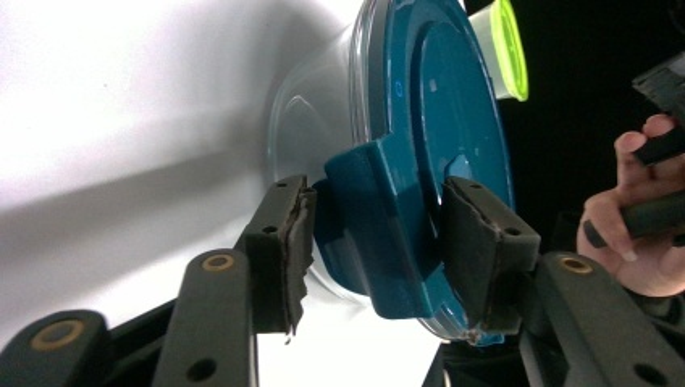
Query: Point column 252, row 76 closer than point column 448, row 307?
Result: no
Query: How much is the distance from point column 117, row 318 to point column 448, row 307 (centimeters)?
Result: 9.1 centimeters
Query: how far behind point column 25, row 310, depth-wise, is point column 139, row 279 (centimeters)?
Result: 2.0 centimeters
